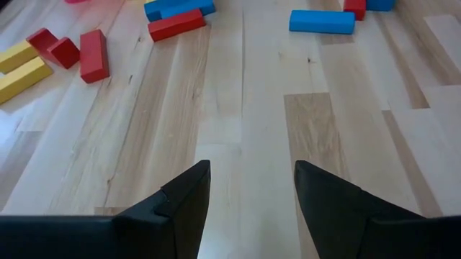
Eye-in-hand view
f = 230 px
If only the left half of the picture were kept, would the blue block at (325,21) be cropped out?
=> yes
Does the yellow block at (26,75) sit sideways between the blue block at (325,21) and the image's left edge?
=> yes
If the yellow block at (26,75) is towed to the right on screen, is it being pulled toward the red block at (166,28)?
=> yes
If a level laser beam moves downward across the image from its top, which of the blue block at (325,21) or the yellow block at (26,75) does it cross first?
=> the blue block
